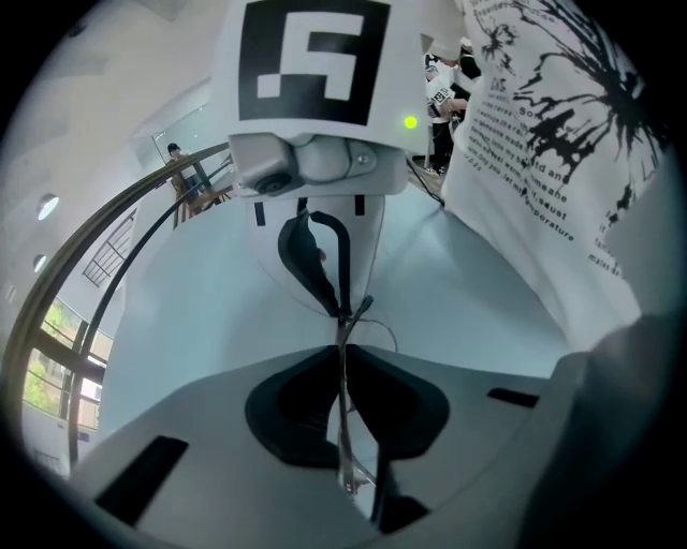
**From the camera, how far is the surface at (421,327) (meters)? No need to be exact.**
0.14 m

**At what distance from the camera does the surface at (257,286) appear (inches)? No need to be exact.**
8 in

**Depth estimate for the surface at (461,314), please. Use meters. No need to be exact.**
0.14 m

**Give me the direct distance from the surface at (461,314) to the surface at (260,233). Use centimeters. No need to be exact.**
20 cm

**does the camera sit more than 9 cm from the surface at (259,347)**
Yes

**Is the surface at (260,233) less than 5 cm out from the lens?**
No

